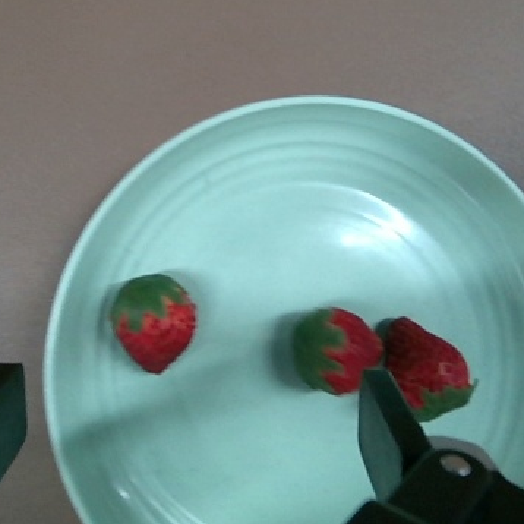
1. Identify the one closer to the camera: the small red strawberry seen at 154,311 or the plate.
the small red strawberry
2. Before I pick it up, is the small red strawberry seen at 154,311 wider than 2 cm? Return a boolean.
true
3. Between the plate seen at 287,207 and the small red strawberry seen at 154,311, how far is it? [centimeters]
~6.8 cm
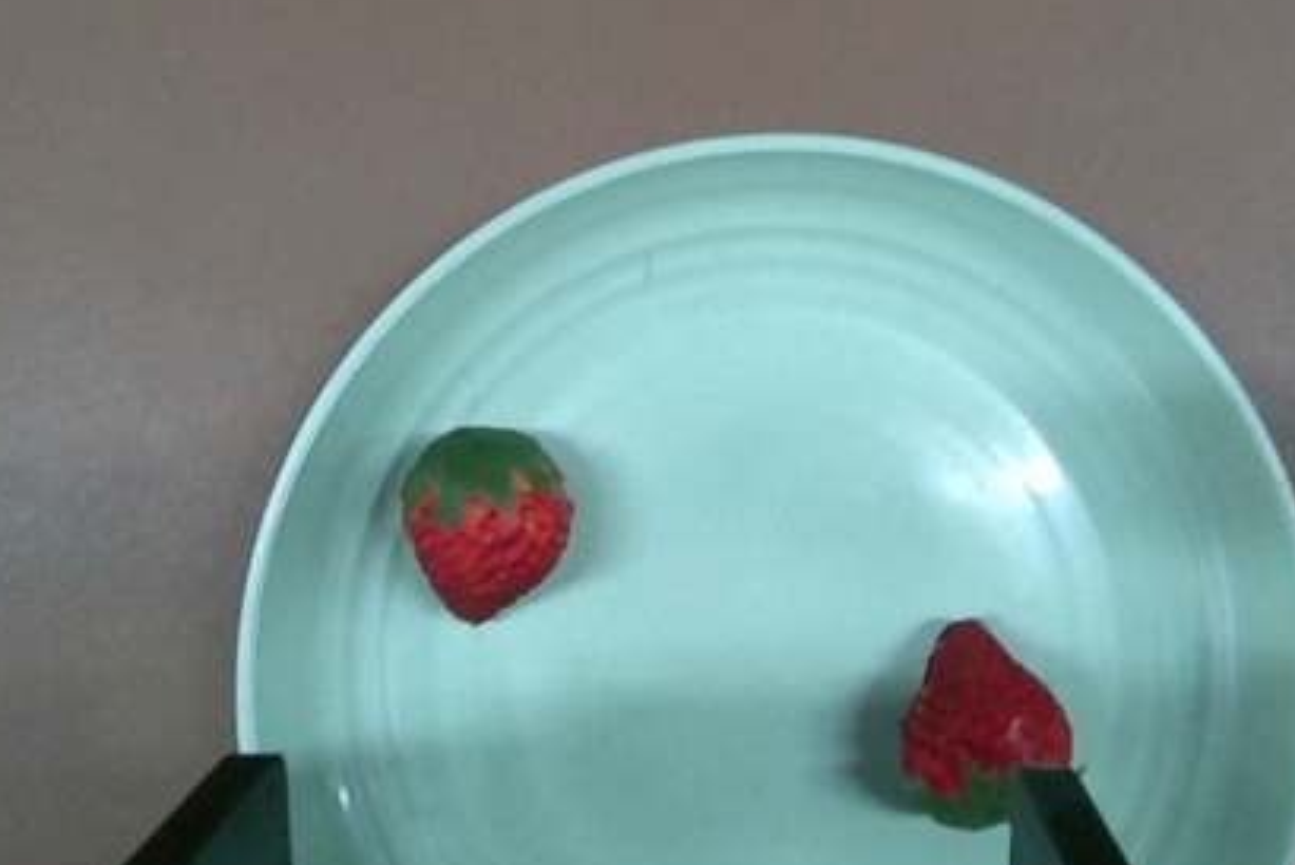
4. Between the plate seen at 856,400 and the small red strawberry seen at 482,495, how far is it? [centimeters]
~7.7 cm
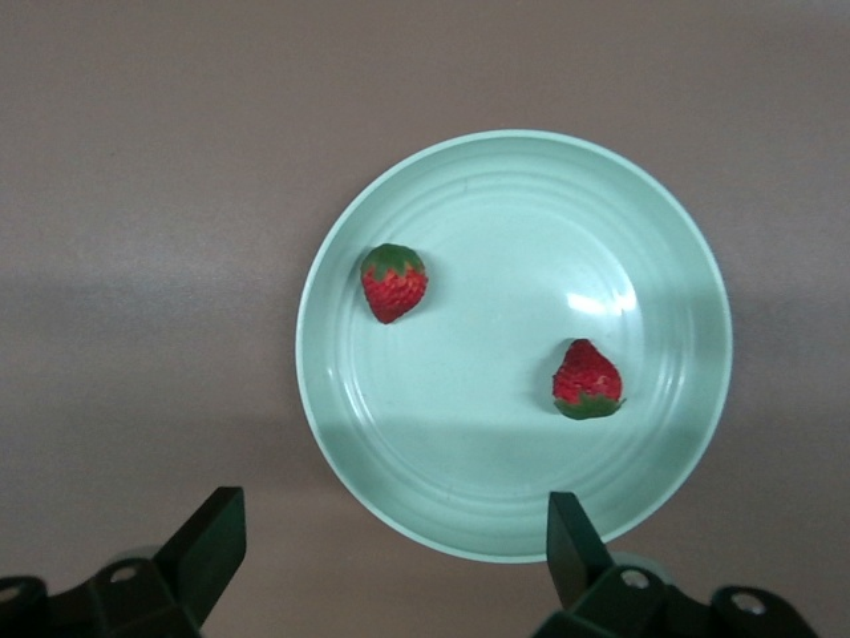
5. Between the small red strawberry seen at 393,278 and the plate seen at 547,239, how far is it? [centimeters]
~8.0 cm
